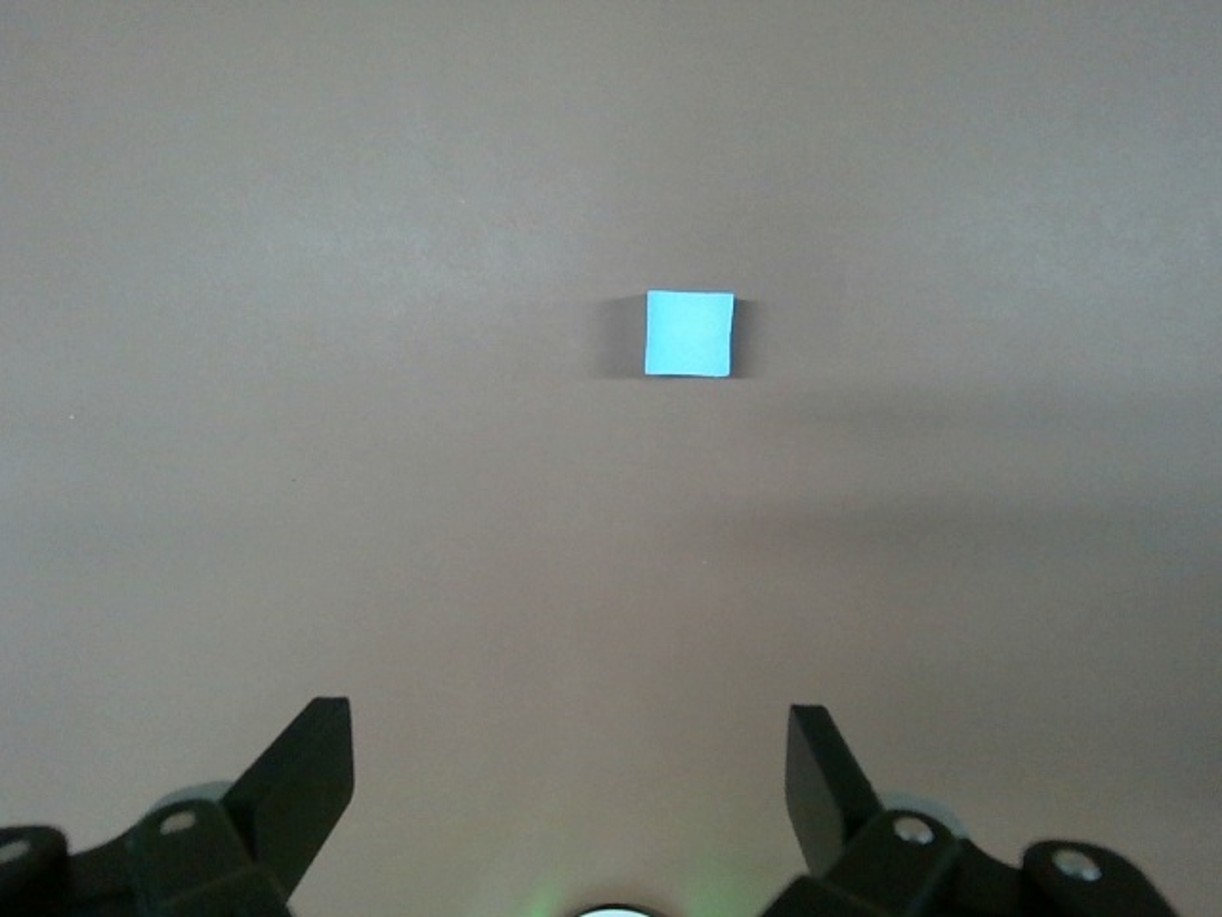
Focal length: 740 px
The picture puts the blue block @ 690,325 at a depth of 20.7 inches.
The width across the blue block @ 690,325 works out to 2.3 inches.
